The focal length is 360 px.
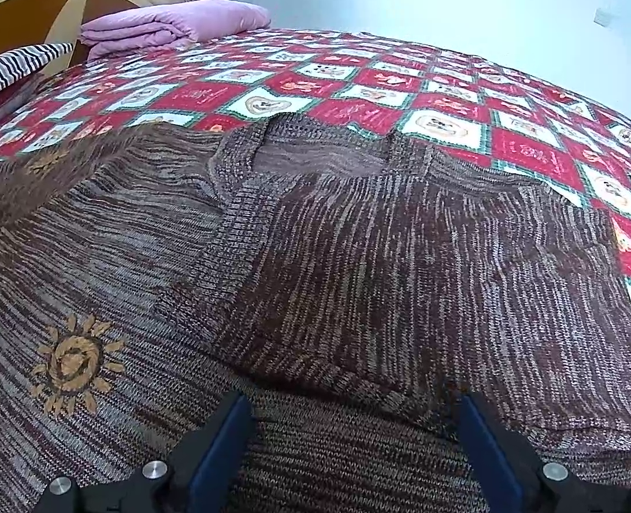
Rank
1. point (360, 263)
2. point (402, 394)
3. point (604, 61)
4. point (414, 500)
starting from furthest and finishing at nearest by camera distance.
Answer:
point (604, 61), point (360, 263), point (402, 394), point (414, 500)

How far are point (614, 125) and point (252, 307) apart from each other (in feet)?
2.58

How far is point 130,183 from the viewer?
0.757 feet

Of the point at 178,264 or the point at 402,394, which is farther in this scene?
the point at 178,264

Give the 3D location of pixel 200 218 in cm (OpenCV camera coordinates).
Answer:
(-6.6, -2.3, 19.7)

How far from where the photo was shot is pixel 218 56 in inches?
24.18

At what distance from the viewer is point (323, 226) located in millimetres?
177

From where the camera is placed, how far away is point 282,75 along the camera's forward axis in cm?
45.8

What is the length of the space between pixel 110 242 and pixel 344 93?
33.8cm

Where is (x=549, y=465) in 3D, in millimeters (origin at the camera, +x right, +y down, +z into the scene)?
(53, 47, 57)

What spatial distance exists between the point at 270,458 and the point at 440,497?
0.06 meters

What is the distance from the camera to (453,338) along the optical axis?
12.6cm

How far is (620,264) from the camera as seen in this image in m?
0.16

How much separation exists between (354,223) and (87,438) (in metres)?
0.15

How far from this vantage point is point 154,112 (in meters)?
0.35

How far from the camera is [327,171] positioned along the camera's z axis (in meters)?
0.24

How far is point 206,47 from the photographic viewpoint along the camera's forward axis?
0.76 metres

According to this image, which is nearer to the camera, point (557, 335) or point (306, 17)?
point (557, 335)

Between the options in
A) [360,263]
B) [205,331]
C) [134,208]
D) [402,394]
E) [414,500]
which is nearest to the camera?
[414,500]

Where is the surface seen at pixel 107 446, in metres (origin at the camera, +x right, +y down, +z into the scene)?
(-0.077, 0.063, 0.097)

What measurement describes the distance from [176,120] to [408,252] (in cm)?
29.5

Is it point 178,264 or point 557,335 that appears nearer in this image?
point 557,335

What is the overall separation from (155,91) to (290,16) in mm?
1786
